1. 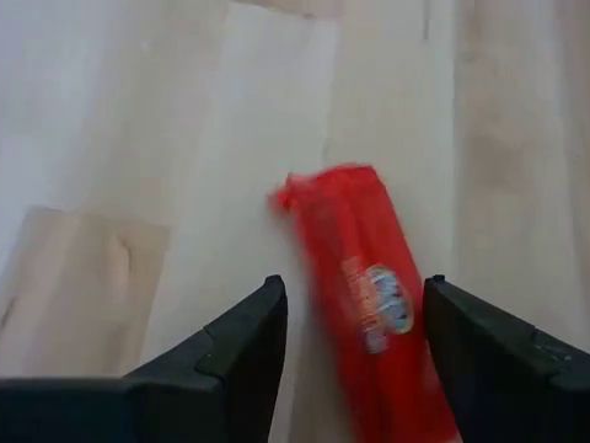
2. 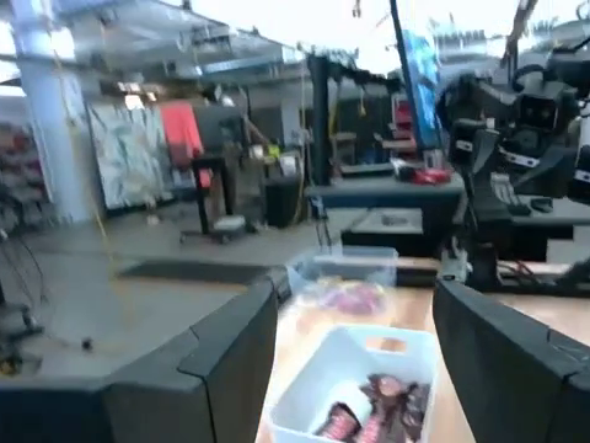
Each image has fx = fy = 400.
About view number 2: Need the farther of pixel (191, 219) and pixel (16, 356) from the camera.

pixel (191, 219)

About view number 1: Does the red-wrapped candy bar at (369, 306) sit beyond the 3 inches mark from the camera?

Yep

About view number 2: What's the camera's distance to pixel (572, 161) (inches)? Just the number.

16.1

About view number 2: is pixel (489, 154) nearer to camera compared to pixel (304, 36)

Yep

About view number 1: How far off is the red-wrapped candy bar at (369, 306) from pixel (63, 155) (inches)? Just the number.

4.1

